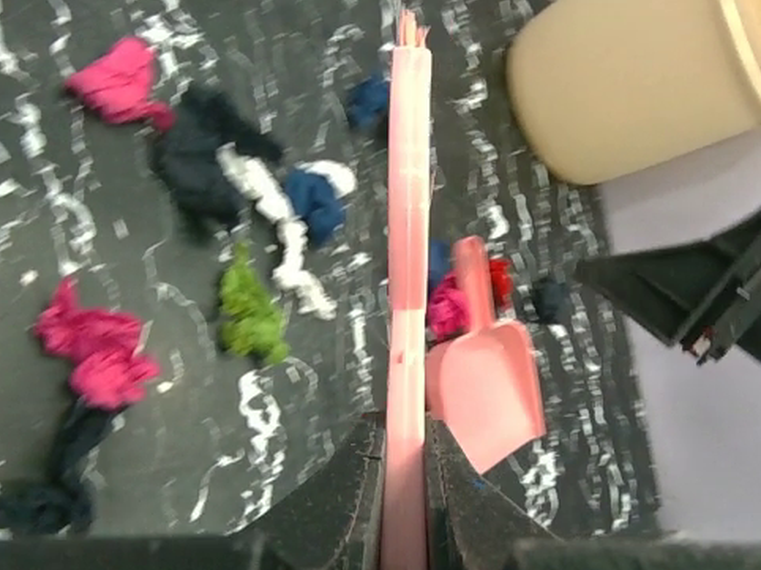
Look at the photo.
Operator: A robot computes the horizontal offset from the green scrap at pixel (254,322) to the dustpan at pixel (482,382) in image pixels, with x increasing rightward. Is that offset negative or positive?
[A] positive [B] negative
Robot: [A]
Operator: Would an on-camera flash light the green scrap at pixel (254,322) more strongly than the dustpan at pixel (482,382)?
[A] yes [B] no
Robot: [A]
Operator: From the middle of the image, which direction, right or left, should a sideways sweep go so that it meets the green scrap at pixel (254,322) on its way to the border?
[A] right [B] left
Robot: [B]
